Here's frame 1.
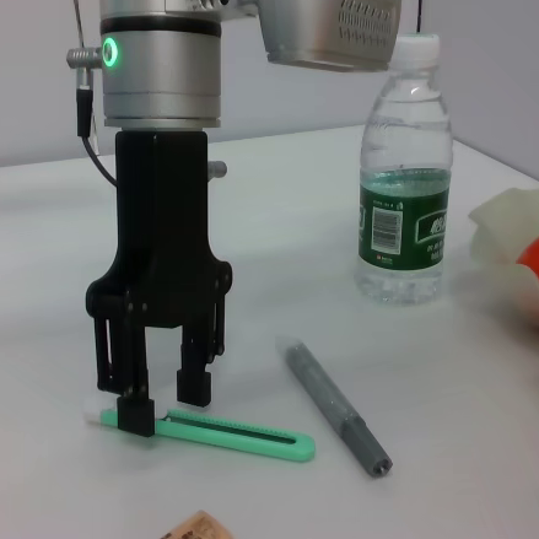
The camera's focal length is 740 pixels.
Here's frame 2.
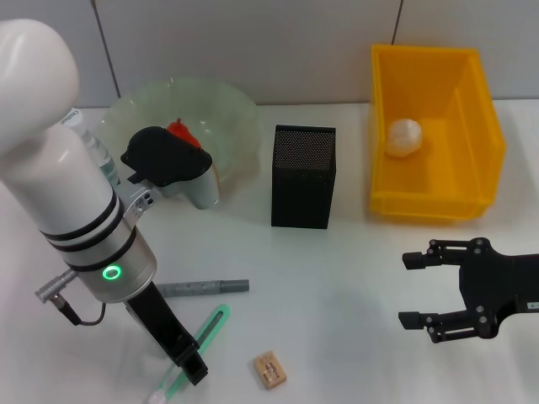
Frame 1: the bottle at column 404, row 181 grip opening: 2.3 inches
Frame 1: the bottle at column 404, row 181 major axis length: 7.1 inches
